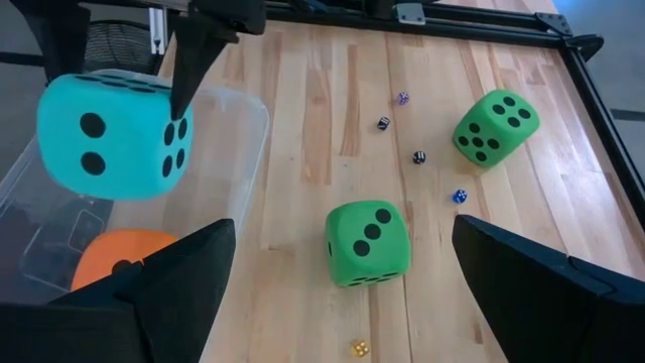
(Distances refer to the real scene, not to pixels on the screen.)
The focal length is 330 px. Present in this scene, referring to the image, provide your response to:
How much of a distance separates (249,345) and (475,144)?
1.281 ft

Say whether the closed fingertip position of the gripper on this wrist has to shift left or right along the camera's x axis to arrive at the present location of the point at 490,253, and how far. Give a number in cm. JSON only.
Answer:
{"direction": "right", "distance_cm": 3.5}

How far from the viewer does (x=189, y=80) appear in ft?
0.764

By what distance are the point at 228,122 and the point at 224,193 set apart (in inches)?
4.51

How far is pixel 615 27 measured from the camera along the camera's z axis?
223.1 cm

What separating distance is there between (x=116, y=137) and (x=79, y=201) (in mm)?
164

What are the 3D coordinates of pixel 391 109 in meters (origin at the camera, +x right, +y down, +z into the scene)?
(0.112, -0.111, 0.523)

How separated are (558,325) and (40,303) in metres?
0.387

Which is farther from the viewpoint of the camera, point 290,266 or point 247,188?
point 290,266

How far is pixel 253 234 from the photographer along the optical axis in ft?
1.333

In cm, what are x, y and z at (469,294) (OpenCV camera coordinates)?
(18.0, 14.0, 39.6)

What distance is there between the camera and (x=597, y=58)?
2052 millimetres

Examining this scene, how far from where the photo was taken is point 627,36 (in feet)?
7.196

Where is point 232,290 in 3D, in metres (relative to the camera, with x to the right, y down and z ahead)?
(-0.100, 0.126, 0.373)

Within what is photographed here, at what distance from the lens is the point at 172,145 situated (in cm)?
24.8

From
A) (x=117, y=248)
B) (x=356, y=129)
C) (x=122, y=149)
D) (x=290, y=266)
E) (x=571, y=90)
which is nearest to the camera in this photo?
(x=122, y=149)

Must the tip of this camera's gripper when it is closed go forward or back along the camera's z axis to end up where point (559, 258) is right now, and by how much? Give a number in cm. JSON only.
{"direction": "back", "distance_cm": 3.5}

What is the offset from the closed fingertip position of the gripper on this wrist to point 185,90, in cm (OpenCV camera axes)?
(-10.7, -8.3, 12.6)

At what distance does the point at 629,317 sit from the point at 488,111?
431 mm

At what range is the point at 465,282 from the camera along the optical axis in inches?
15.87

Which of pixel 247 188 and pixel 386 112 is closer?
pixel 247 188

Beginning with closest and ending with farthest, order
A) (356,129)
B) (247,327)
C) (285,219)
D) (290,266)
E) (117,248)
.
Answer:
1. (117,248)
2. (247,327)
3. (290,266)
4. (285,219)
5. (356,129)

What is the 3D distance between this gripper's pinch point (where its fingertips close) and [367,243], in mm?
232

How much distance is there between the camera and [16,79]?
1449mm

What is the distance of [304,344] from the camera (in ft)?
1.163

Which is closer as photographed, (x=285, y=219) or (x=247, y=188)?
(x=247, y=188)

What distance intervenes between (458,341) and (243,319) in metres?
0.243
